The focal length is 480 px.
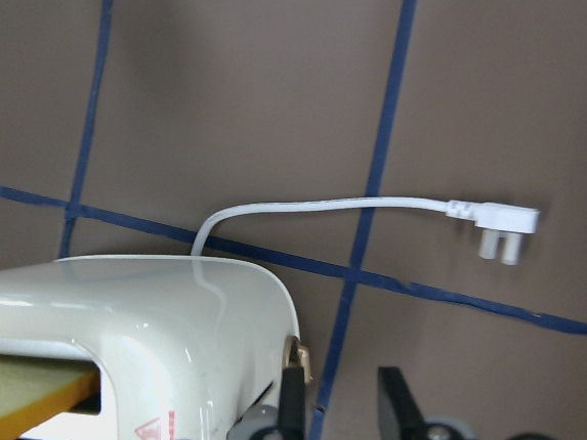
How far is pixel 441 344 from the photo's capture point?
1.120ft

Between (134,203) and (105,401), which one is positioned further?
(134,203)

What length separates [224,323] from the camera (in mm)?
249

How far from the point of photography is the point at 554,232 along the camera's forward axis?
0.323 meters

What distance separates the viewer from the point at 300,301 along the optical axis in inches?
14.35

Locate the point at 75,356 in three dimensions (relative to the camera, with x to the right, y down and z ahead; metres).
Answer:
(-0.102, 0.064, 0.225)

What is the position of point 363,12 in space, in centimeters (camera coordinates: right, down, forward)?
(5.1, -15.3, 35.1)

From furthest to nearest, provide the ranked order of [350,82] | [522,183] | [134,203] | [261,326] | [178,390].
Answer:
[134,203], [350,82], [522,183], [261,326], [178,390]

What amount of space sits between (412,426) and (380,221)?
0.784 ft

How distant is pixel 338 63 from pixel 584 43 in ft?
0.550

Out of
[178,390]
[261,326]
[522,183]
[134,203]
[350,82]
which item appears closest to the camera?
[178,390]

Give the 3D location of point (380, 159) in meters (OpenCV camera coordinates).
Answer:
(0.064, -0.045, 0.350)

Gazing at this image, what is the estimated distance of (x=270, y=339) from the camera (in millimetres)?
292

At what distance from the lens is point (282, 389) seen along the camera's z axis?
0.139 m

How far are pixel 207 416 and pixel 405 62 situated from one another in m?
0.269

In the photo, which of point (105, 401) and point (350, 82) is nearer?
point (105, 401)

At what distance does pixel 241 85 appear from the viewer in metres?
0.373

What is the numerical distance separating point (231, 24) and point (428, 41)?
0.497ft

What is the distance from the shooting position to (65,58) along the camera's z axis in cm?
40.8

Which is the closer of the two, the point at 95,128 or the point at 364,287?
the point at 364,287

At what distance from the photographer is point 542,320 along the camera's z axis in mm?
326

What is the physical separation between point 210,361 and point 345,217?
0.556 ft

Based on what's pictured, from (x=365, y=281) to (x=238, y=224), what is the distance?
108 mm
